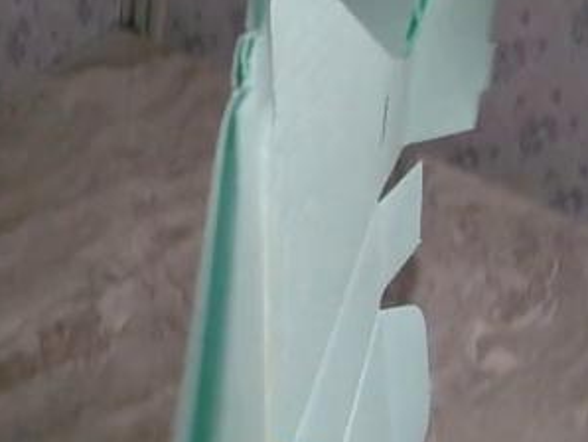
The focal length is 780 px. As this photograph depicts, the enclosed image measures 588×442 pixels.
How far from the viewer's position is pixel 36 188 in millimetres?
648

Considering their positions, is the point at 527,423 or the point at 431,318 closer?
the point at 527,423

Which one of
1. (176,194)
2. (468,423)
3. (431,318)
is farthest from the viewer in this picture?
(176,194)

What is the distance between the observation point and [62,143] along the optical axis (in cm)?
70.2

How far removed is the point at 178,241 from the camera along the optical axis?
0.636 metres

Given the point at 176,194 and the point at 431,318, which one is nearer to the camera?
the point at 431,318

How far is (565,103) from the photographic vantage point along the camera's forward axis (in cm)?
78.9

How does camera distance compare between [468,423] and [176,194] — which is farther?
[176,194]

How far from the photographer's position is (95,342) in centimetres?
54.3

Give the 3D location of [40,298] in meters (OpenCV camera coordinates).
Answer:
(-0.188, 0.057, 0.561)

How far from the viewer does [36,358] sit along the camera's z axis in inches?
20.54

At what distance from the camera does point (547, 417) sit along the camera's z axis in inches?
22.90

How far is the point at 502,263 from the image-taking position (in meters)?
0.704

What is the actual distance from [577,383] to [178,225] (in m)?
0.340

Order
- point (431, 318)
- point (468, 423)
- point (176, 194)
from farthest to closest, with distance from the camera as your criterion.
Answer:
1. point (176, 194)
2. point (431, 318)
3. point (468, 423)

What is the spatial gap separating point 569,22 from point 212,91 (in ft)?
1.175

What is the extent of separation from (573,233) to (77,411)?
0.498 m

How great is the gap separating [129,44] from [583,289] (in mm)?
532

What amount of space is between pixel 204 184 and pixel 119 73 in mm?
194

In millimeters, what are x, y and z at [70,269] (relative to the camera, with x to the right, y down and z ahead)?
(-173, 37, 588)

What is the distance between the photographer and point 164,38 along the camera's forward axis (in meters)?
0.942

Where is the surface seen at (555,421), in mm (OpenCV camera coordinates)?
(190, 146, 580)

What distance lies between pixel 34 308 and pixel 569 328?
430mm
